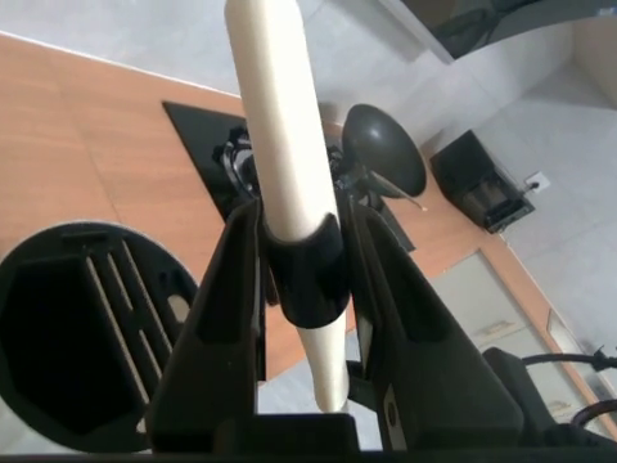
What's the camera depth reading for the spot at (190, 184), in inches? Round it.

26

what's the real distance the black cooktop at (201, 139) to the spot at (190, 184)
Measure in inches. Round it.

5

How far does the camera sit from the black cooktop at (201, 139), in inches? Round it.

30

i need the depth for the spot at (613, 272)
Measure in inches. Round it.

67

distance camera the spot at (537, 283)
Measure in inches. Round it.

72

